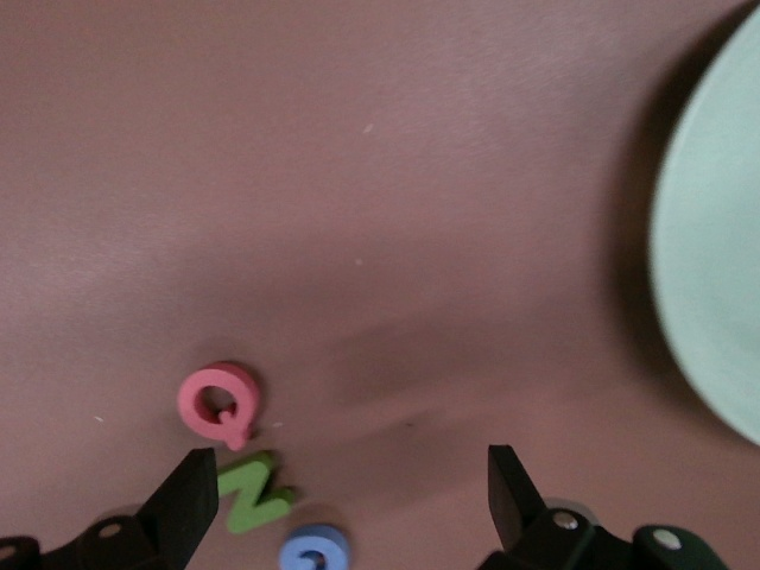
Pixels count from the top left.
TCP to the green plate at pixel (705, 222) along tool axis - 1.0 inches
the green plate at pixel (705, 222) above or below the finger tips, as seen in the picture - above
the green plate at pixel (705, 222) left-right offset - 5.5 inches right
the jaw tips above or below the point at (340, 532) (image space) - above
